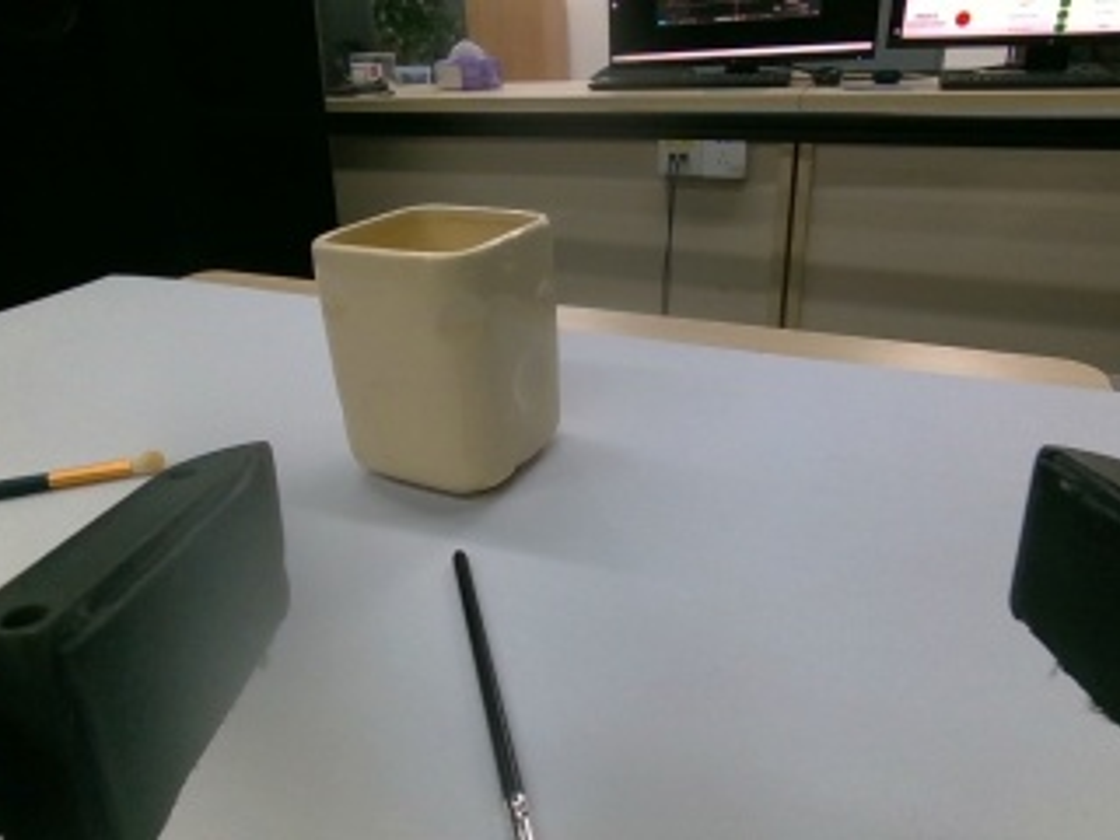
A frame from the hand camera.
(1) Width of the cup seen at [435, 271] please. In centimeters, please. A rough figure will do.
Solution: About 10 centimeters
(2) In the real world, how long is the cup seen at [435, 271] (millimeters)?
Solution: About 138 millimeters
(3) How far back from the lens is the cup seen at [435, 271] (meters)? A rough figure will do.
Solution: About 0.28 meters
